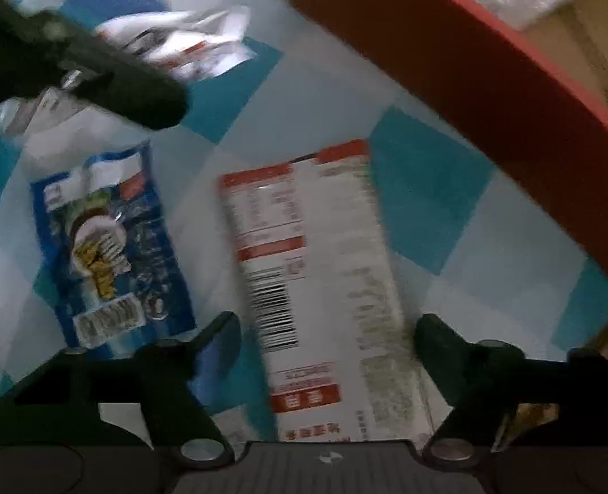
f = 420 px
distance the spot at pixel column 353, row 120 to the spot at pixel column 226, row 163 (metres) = 0.058
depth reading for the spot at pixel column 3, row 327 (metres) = 0.185
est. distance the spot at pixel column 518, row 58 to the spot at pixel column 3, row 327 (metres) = 0.261
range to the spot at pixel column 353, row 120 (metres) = 0.176
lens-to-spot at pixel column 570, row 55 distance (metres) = 0.167
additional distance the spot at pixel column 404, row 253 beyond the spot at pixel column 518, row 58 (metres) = 0.063
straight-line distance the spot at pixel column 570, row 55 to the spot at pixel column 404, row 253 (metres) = 0.137
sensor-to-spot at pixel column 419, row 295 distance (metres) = 0.163
